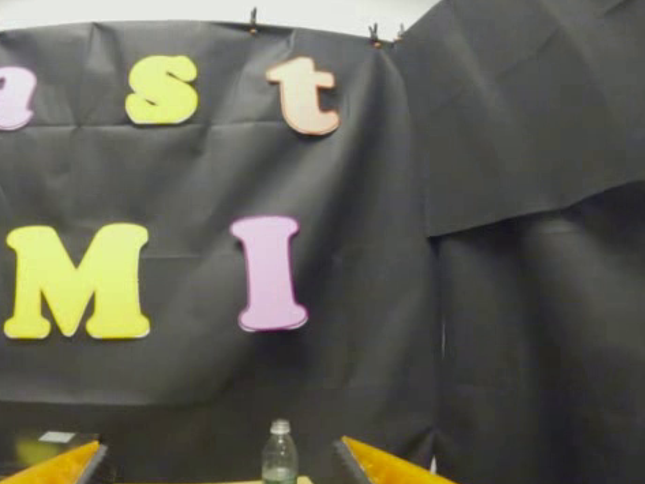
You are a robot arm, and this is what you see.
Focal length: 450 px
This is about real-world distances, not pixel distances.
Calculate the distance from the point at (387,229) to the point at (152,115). That's roughly 69.9 cm.
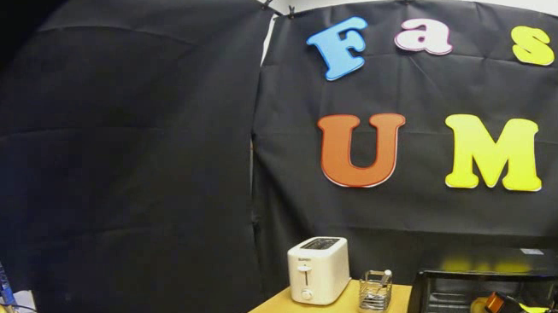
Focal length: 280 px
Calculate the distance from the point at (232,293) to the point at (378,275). That's roughly 58.7 cm.
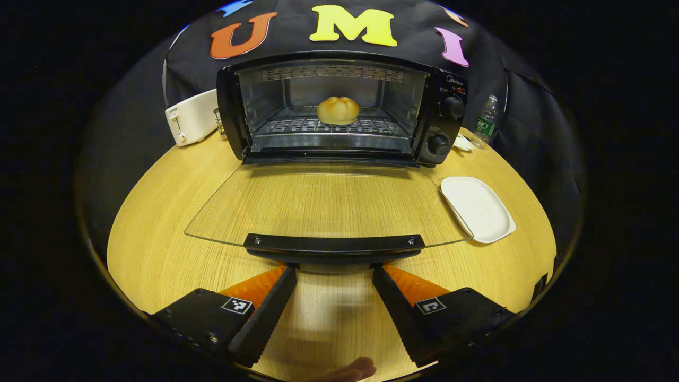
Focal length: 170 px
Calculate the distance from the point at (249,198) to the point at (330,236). That's roughly 12.3 cm.
